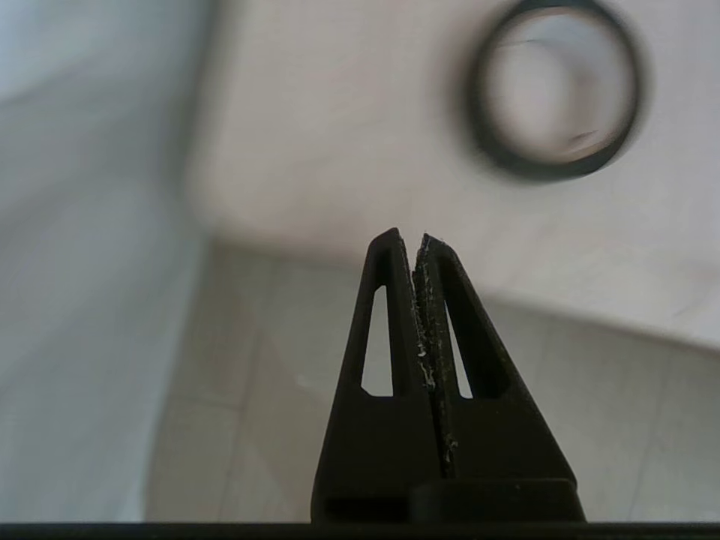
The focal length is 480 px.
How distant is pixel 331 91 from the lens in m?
0.162

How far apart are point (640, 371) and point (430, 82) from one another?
0.736 meters

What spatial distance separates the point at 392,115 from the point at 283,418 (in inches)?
25.87

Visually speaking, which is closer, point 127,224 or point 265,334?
point 127,224

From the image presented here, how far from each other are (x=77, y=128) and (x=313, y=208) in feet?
0.247

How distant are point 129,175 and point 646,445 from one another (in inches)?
33.01

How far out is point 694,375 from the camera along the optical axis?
745 millimetres

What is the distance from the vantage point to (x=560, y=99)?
0.166 m

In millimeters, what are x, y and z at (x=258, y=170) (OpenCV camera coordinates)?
(-33, -33, 162)

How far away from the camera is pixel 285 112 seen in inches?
6.34

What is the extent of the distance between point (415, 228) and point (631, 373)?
714 mm

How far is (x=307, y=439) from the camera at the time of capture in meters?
0.751

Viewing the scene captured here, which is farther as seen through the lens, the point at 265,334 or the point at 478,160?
the point at 265,334

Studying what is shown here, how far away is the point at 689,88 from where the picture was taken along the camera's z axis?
0.168m

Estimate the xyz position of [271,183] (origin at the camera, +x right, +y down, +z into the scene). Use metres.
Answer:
(-0.029, -0.029, 0.162)

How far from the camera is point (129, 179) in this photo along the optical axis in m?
0.180

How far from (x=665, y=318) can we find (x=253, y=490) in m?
0.716

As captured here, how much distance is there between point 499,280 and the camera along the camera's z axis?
17.0cm

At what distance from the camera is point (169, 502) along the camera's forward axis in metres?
0.745

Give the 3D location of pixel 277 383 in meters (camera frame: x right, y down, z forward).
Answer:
(-0.126, 0.172, 0.741)

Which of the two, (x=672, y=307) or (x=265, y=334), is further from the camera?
(x=265, y=334)
